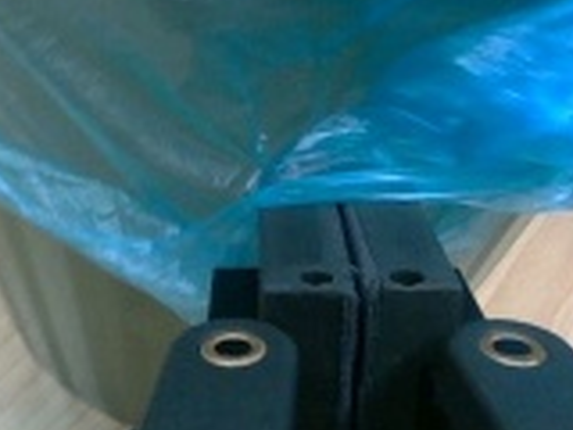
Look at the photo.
Query: need distance the liner @ (338, 155) to the point at (395, 306)
(Unit: inches)
Result: about 1.3 inches
Query: What's the z-distance of the liner @ (338, 155) from the camera? (Unit: inches)
Result: about 4.3 inches
Query: What is the depth value of the point at (256, 184)? (Unit: inches)
Result: about 4.4 inches
Query: For the point at (23, 299) and the point at (395, 306), whose distance to the camera is larger?
Result: the point at (23, 299)
Query: What is the Euclidean distance between the point at (23, 299) and the point at (334, 209)? (Unit: inches)
Result: about 5.0 inches
